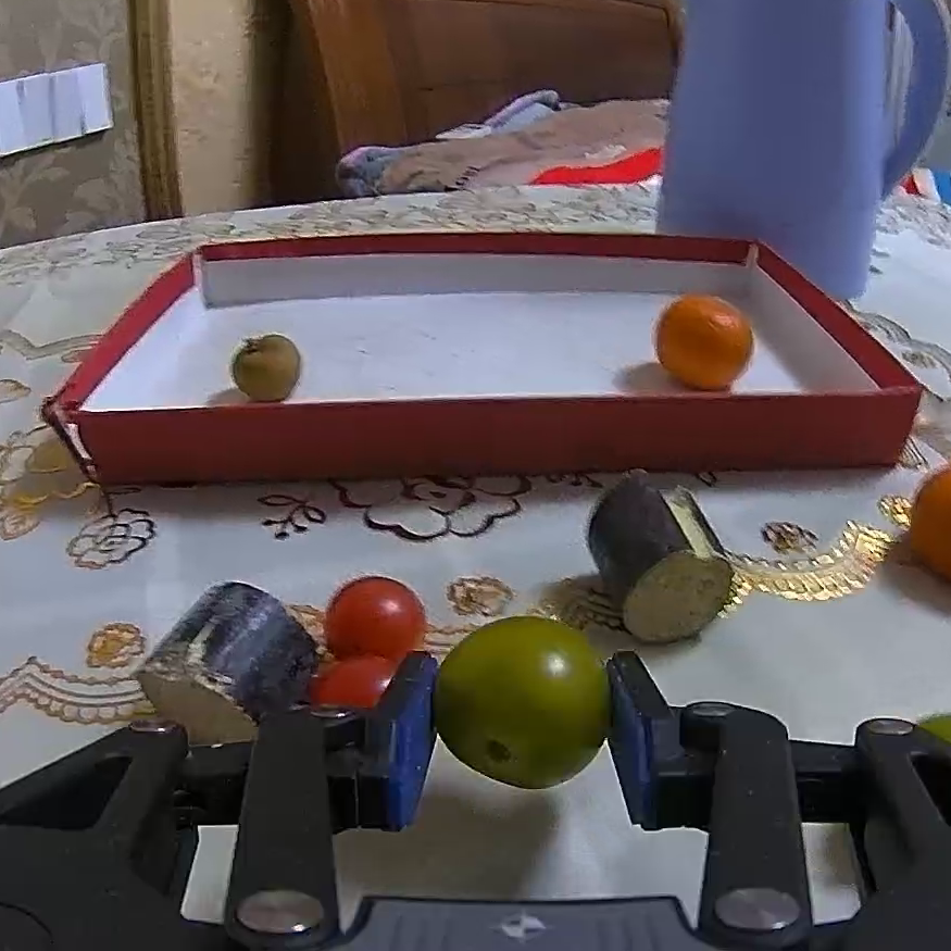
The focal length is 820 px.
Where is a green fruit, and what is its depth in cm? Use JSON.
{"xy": [524, 702], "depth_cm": 13.6}
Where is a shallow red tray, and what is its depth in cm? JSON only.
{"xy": [497, 434], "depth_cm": 27.6}
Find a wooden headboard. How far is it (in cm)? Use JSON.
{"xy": [464, 48], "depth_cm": 145.3}
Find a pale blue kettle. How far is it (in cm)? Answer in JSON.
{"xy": [790, 102], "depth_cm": 43.1}
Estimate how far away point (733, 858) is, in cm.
6.9
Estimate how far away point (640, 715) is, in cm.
11.6
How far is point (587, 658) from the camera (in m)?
0.145
